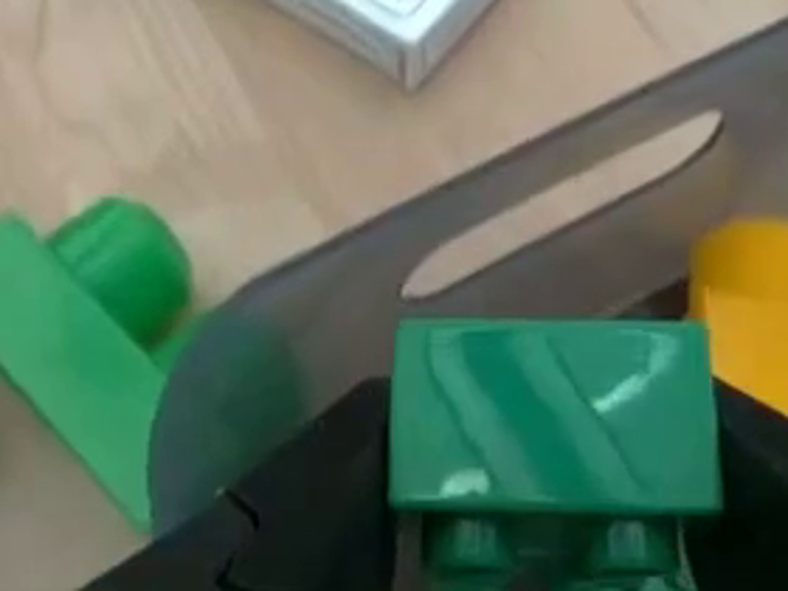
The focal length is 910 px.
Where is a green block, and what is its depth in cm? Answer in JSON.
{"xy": [74, 296], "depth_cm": 15.9}
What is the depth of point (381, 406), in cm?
9.5
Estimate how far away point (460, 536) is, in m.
0.09
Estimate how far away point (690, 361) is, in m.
0.09
